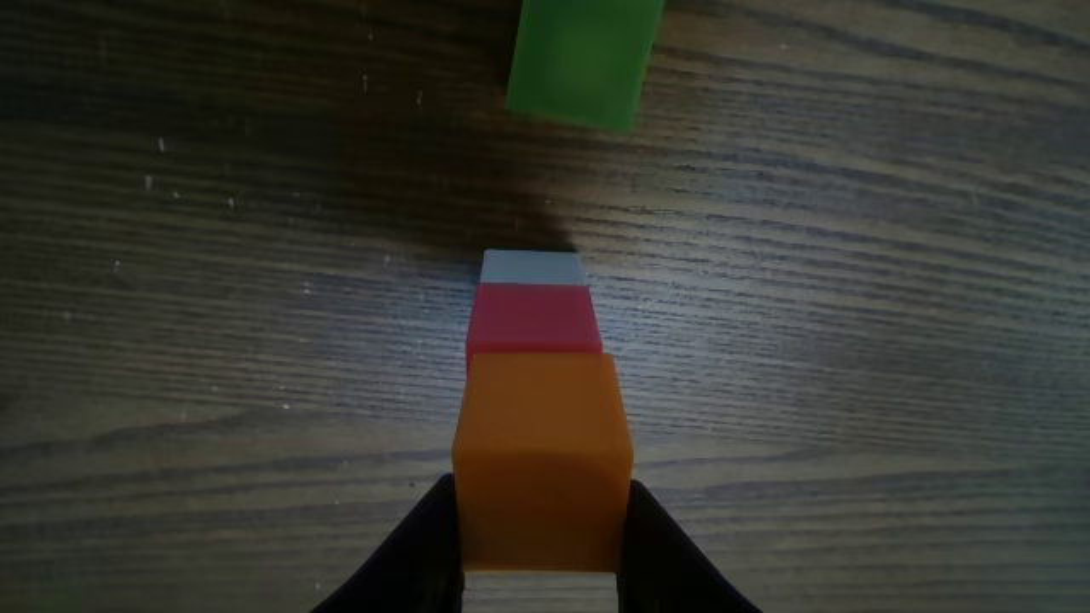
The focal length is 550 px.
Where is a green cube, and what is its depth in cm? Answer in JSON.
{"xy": [585, 43], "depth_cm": 10.1}
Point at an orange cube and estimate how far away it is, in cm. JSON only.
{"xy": [542, 443], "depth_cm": 7.9}
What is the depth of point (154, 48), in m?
0.125
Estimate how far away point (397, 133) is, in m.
0.134
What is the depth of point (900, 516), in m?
0.195
